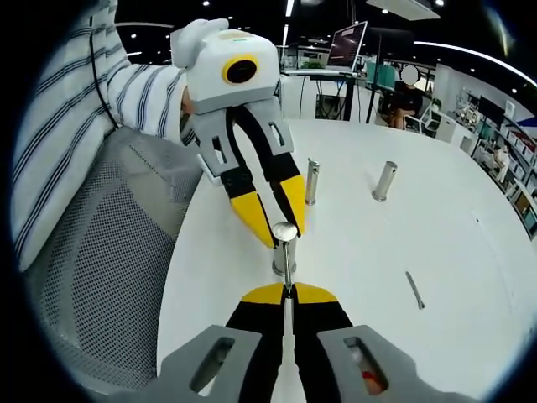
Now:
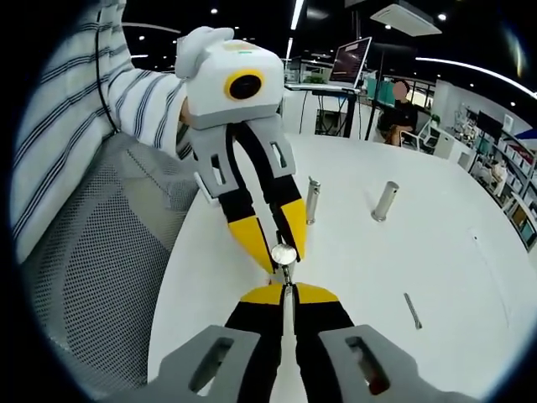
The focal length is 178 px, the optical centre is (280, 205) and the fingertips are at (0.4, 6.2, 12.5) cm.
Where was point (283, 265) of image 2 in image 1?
[284, 241]
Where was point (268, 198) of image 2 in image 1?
[268, 177]
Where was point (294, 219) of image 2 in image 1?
[293, 196]
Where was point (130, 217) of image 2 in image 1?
[135, 208]
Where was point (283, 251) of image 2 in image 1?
[284, 228]
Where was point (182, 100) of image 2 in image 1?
[182, 89]
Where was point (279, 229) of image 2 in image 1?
[280, 205]
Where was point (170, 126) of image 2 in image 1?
[173, 114]
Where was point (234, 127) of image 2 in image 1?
[233, 110]
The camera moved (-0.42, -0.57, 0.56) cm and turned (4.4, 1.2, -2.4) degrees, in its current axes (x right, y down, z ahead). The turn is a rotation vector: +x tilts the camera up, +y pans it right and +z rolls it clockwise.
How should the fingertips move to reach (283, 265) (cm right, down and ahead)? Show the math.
Match in image 1: (284, 241)
Lens distortion: small
Without the rotation = (284, 241) rotated by (-4.4, -1.2, 2.4) degrees = (278, 256)
Disparity in y = 256 - 265 = -9 px, too small to triangulate
Estimated depth ≈ 12.6 cm
Right of the camera ≈ 0.2 cm
Down from the camera ≈ 4.4 cm
From the fingertips = (right, down, depth) - fingertips = (0.2, 4.4, 12.6) - (0.4, 6.2, 12.5) = (-0.2, -1.8, 0.1) cm
Would the fingertips close on that exact spot? maybe
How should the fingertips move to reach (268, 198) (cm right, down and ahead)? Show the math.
Match in image 1: (268, 177)
Lens distortion: small
Without the rotation = (268, 177) rotated by (-4.4, -1.2, 2.4) degrees = (265, 190)
Disparity in y = 190 - 198 = -8 px, too small to triangulate
Estimated depth ≈ 14.5 cm
Right of the camera = (x - centre x) * depth / focal length = (268 - 280) * 14.5 / 178 = -1.0 cm
Down from the camera = (y - centre y) * depth / focal length = (198 - 205) * 14.5 / 178 = -0.6 cm
From the fingertips = (right, down, depth) - fingertips = (-1.0, -0.6, 14.5) - (0.4, 6.2, 12.5) = (-1.4, -6.8, 2.0) cm
Would the fingertips close on that exact spot? no
